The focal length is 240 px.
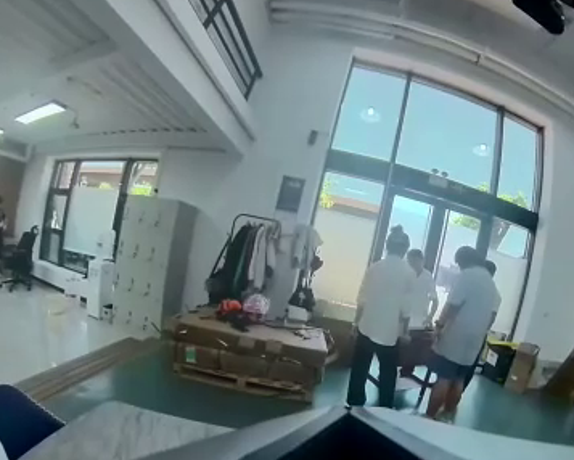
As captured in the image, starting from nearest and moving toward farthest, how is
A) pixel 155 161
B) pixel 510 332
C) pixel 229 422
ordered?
pixel 229 422 → pixel 510 332 → pixel 155 161

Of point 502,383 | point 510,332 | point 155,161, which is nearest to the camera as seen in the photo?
point 502,383

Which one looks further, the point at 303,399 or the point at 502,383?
the point at 502,383

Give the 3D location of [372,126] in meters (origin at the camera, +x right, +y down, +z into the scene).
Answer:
(1.137, -1.518, 3.315)

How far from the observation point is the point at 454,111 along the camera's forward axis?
3.116 meters

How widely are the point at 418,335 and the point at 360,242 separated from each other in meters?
1.600

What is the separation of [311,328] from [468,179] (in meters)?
3.014

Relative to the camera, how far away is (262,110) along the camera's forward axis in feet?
11.028

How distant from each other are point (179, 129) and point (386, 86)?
3.027 meters

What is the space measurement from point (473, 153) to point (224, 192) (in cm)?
355.0

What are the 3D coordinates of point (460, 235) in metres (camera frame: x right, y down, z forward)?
(2.362, -0.023, 2.846)

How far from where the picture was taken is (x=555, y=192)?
2.309 m

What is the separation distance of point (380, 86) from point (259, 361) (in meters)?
3.946

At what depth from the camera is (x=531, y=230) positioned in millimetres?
2545

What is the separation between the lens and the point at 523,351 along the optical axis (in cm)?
183.1

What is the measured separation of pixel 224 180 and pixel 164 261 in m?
1.250

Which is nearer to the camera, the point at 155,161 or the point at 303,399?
the point at 303,399

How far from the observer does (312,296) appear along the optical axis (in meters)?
2.637

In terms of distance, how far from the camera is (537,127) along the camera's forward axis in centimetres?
273.4

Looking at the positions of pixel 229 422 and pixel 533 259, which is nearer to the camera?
pixel 229 422

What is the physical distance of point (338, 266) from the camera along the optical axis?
10.361 ft

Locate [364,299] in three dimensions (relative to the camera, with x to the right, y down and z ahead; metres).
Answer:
(0.577, 0.522, 1.719)

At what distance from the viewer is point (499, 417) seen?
131.0 cm
